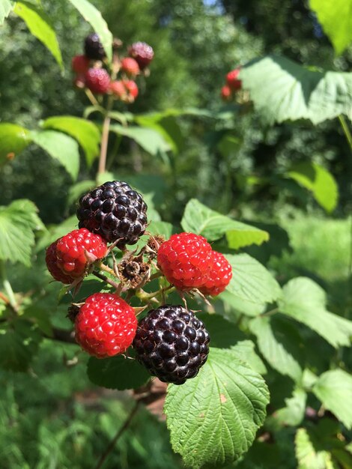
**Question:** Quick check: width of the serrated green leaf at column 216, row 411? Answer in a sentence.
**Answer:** That'd be about 1.9 cm.

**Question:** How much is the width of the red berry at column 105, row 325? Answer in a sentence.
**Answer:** That'd be about 1.1 cm.

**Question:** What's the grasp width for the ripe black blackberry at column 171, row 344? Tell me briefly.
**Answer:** About 1.4 cm.

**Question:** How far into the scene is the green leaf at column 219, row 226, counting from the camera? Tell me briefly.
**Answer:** Depth: 17.4 cm.

